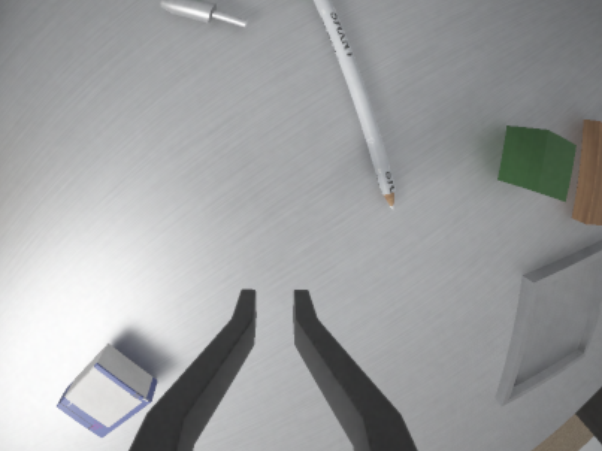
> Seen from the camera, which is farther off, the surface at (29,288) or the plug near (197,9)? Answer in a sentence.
When the surface at (29,288) and the plug near (197,9) are compared by camera distance, the farther is the surface at (29,288).
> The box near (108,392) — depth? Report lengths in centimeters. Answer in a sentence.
The depth of the box near (108,392) is 16.3cm.
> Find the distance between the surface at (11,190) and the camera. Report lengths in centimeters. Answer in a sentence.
The camera sees the surface at (11,190) at a depth of 13.9cm.
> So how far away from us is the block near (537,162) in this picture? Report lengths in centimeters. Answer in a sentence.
From where the picture was taken, the block near (537,162) is about 15.3cm away.
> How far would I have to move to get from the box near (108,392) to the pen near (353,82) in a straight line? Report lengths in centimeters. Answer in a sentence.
distance from the box near (108,392) to the pen near (353,82) is roughly 22.9cm
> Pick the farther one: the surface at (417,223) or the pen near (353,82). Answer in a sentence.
Of the pair the surface at (417,223) and the pen near (353,82), the one farther out is the surface at (417,223).
